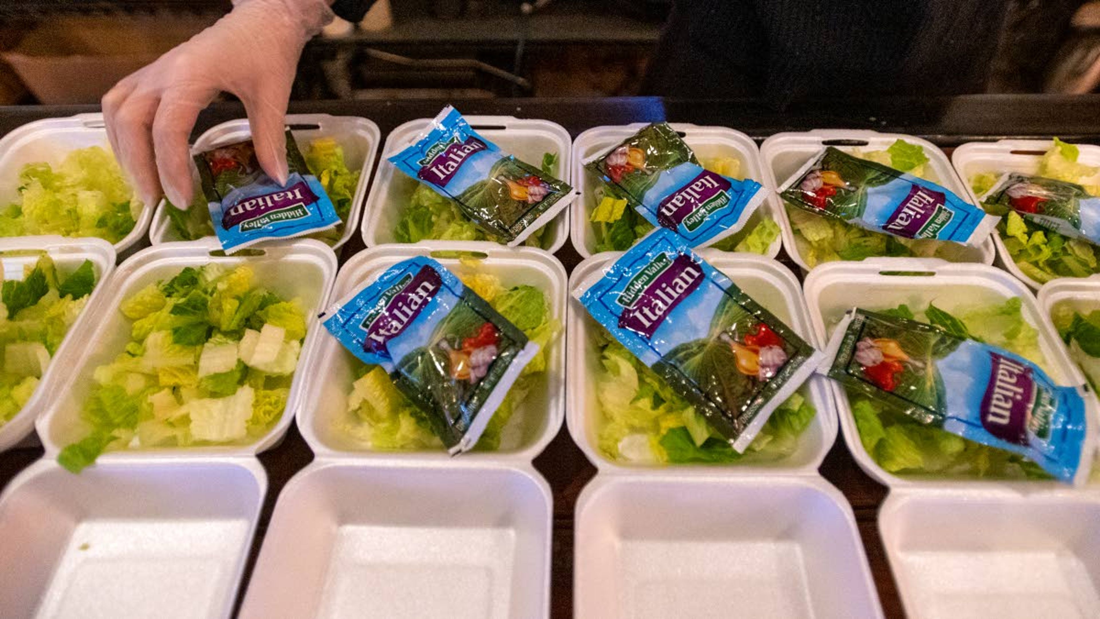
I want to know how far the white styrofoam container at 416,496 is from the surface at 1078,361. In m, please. 0.373
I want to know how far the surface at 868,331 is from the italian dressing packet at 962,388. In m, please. 0.053
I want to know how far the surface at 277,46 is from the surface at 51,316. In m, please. 0.217
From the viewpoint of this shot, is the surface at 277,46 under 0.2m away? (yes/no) no
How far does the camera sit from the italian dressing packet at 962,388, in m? 0.377
